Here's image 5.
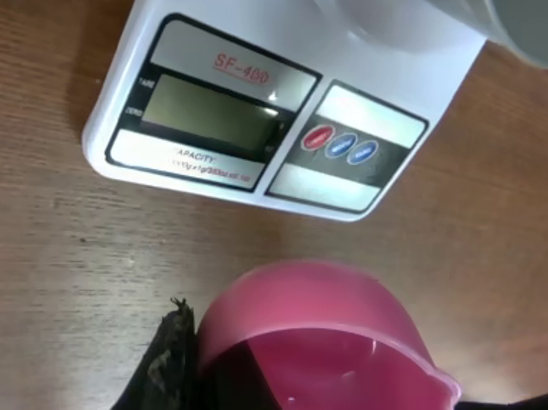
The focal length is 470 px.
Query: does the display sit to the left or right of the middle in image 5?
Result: left
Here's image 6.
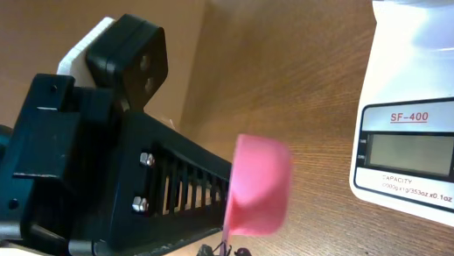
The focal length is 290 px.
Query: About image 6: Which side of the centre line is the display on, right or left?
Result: right
